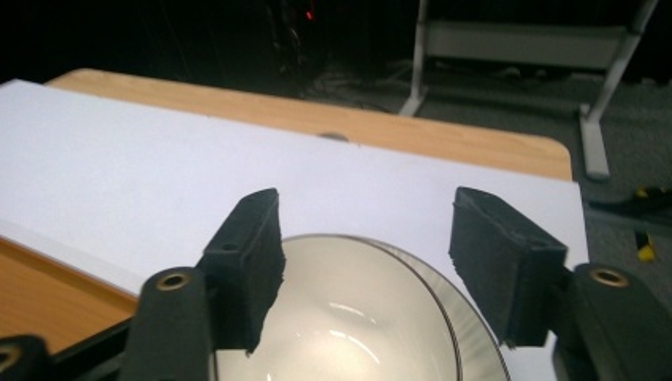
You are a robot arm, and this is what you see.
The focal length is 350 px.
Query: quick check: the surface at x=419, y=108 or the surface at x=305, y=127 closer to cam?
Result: surface at x=305, y=127
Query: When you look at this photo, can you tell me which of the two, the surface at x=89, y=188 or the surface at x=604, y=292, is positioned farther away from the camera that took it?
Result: surface at x=89, y=188
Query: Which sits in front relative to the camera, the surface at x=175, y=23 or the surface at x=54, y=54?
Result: surface at x=54, y=54
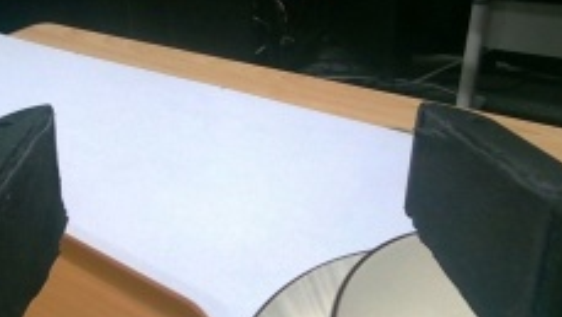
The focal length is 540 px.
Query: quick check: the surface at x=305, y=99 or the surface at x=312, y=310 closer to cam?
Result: surface at x=312, y=310
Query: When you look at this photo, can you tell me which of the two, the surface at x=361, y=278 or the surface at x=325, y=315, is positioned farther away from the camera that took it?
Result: surface at x=325, y=315
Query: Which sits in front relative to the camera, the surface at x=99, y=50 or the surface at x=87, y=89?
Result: surface at x=87, y=89
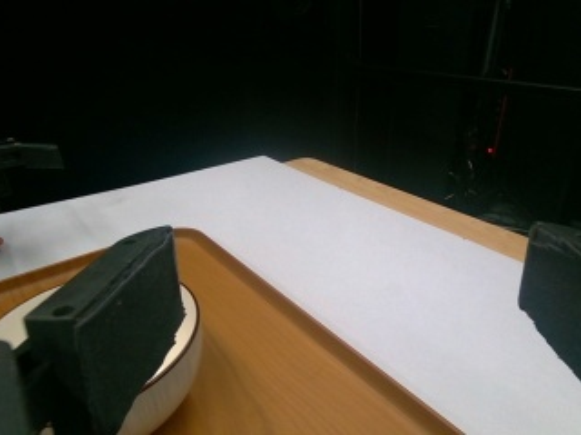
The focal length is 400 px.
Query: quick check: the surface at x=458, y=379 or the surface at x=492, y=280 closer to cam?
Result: surface at x=458, y=379
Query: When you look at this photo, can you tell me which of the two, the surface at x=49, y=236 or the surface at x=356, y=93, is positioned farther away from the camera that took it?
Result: surface at x=356, y=93
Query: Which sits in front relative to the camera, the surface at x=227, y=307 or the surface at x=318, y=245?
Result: surface at x=227, y=307
